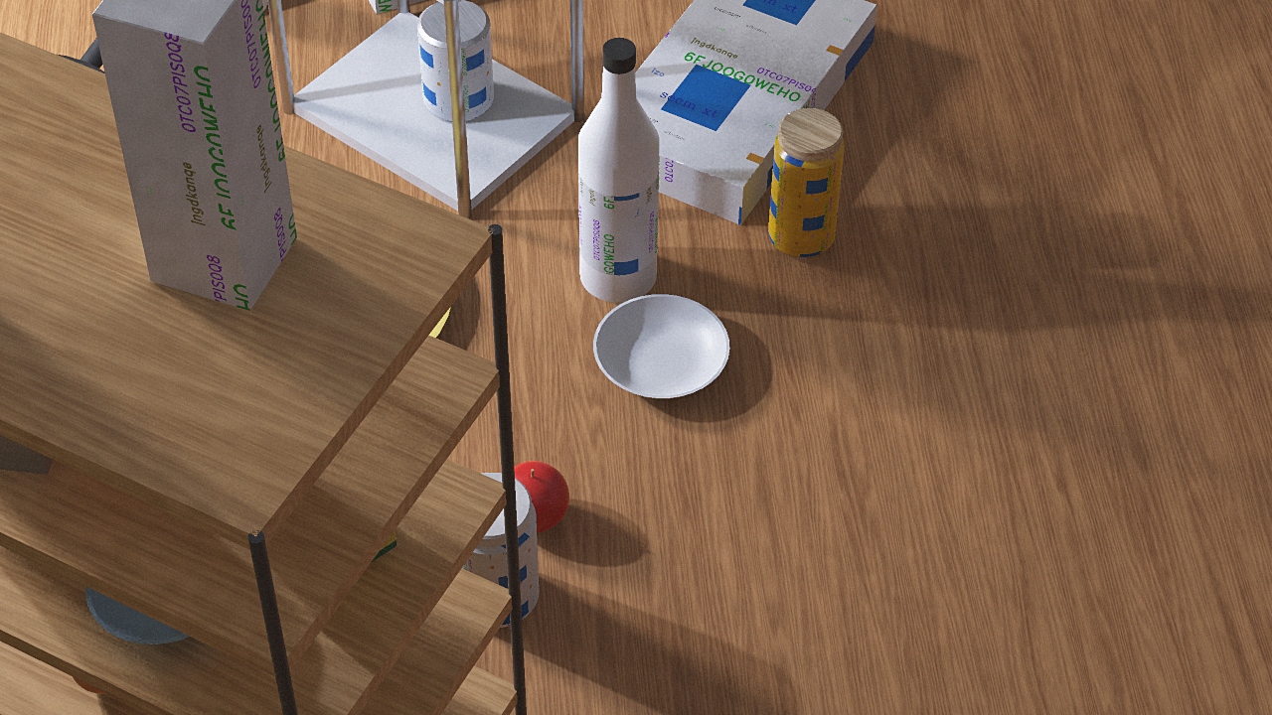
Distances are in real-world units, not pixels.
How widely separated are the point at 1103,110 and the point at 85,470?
4.743 feet

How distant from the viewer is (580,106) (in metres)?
2.496

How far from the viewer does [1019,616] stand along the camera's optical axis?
6.944 feet

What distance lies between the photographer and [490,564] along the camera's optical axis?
79.64 inches

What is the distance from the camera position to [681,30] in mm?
2524

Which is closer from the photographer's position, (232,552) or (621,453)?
(232,552)

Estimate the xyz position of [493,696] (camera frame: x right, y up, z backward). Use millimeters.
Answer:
(-112, -267, -1885)

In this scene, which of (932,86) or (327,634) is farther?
(932,86)

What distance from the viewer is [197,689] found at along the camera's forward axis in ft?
5.177

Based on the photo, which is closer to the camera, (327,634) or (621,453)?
(327,634)

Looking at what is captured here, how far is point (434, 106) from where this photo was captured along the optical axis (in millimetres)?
2479

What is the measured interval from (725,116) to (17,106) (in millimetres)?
1019

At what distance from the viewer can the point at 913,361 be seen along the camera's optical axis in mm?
2304

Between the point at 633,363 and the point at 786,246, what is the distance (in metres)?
0.209

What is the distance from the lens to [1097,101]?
253.8 centimetres

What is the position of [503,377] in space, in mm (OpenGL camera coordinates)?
(-88, -14, -1590)

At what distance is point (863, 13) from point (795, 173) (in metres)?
0.323
